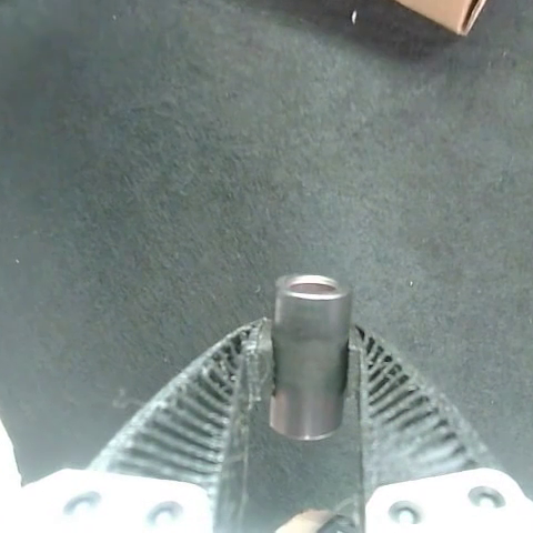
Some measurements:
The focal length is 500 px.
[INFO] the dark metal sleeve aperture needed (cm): 1.8
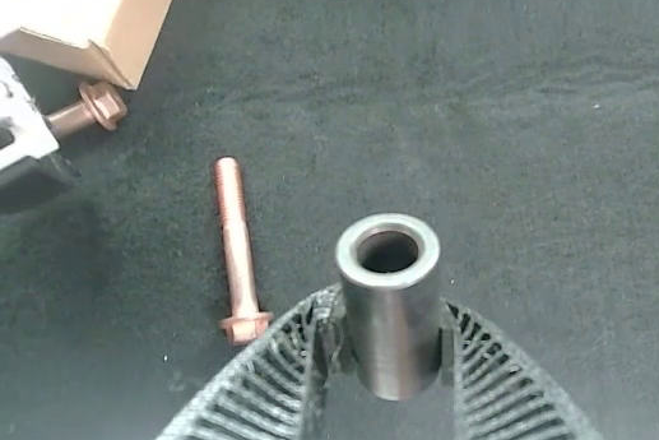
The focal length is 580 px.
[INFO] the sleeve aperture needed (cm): 1.8
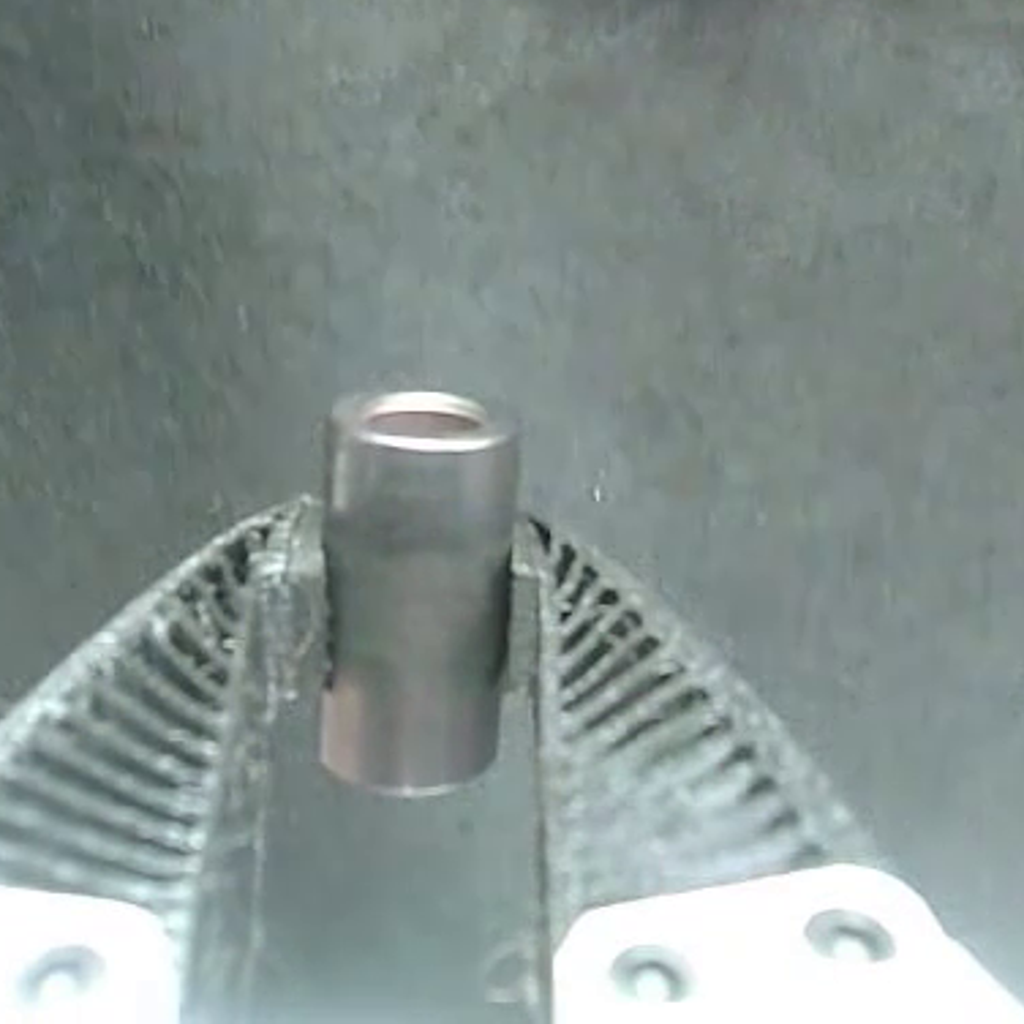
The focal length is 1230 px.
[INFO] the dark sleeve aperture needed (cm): 1.8
